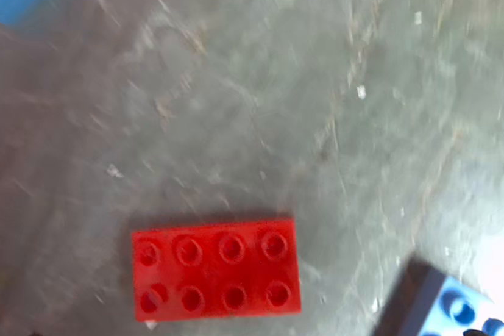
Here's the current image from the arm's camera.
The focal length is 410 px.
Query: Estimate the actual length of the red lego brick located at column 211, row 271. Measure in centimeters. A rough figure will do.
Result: 6 cm
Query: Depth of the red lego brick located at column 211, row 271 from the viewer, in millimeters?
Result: 155 mm
